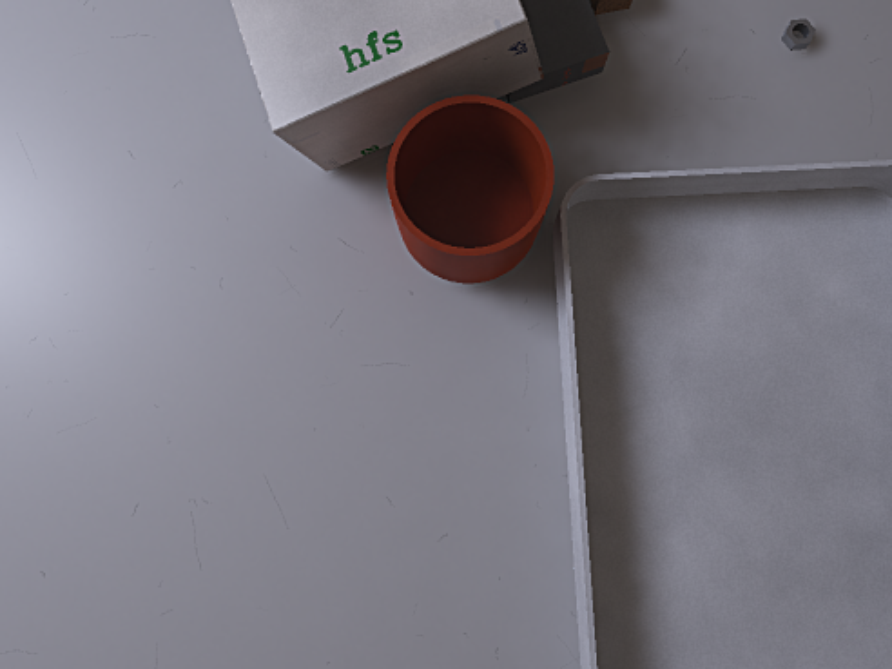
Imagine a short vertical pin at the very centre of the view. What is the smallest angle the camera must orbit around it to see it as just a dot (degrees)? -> About 8°.
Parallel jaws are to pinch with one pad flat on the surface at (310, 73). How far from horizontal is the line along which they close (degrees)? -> About 77°.
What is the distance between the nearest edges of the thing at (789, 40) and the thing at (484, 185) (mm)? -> About 109 mm.
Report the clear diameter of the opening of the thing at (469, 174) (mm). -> About 48 mm.
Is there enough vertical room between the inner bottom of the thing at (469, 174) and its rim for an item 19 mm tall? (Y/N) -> Y.
